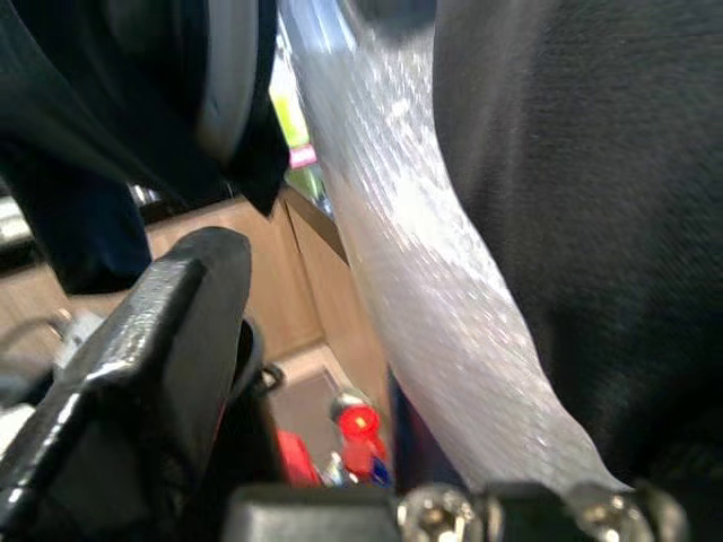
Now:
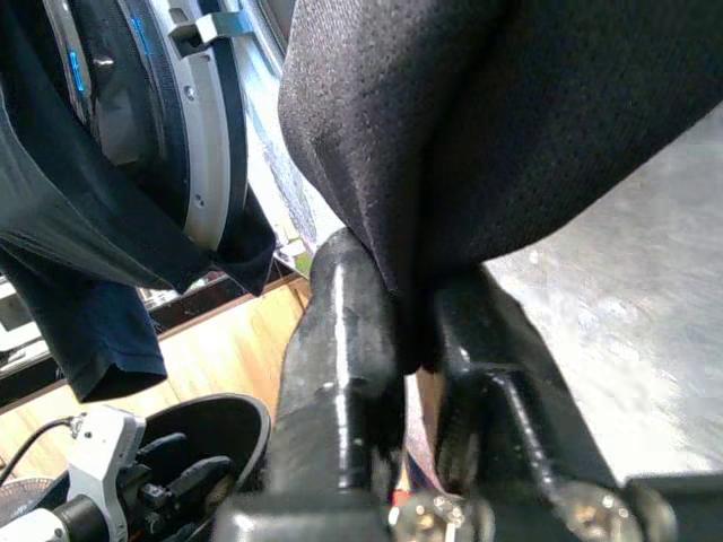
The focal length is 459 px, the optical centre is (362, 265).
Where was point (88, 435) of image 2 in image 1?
[77, 340]
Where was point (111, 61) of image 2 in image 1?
out of view
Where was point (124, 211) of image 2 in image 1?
[131, 107]
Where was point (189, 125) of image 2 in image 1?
[212, 15]
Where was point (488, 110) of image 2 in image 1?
out of view
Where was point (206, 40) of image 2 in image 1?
out of view
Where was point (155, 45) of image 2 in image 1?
out of view
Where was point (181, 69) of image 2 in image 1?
out of view
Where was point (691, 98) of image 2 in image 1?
out of view
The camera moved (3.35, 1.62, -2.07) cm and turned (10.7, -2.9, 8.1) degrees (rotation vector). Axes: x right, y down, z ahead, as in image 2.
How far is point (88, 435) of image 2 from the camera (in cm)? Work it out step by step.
Match in image 1: (77, 340)
Lens distortion: small
With the camera's turn undone = (77, 340) rotated by (-10.7, 2.9, -8.1) degrees = (113, 468)
Disparity in y = 468 - 435 = 33 px
Pixels from centre = 468 - 265 = 203 px
Depth = (focal length * move down - pixels from centre * move ahead) / disparity = (459 * 1.62 - 203 * (-2.07)) / 33 = (743.58 - (-420.21)) / 33 = 1163.79 / 33 = 35.3 cm
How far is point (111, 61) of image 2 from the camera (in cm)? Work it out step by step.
Match in image 1: out of view, so can't triangulate
Depth by eye: about 35.4 cm
